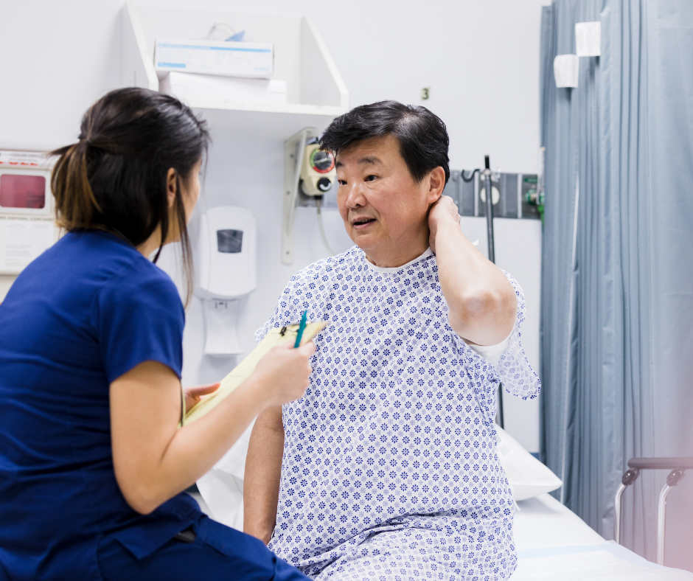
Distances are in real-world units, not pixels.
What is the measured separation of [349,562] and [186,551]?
498mm

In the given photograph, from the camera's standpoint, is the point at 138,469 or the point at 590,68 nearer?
the point at 138,469

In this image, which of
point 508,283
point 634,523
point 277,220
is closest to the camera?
point 508,283

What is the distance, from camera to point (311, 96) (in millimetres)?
2367

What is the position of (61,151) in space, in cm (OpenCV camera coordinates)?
(-35, -17, 84)

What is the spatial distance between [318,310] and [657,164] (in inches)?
46.0

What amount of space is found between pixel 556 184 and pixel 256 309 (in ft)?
3.94

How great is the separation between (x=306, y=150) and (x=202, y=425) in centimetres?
171

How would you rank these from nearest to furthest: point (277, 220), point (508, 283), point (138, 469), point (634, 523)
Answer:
1. point (138, 469)
2. point (508, 283)
3. point (634, 523)
4. point (277, 220)

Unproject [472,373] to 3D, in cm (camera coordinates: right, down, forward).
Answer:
(24, 16, 131)

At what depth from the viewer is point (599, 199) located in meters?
2.27

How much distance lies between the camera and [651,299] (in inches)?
78.1

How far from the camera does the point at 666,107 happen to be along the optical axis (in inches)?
77.1

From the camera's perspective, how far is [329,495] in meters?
1.25

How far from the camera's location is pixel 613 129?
86.0 inches

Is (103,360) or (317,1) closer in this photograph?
(103,360)

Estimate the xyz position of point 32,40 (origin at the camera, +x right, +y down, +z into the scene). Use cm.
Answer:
(-102, -81, 223)

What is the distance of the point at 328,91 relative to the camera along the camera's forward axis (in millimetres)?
2186

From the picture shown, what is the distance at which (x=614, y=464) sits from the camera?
7.09 feet

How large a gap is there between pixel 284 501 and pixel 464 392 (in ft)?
1.31

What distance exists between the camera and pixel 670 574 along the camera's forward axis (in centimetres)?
147

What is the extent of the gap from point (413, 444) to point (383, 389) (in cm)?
11
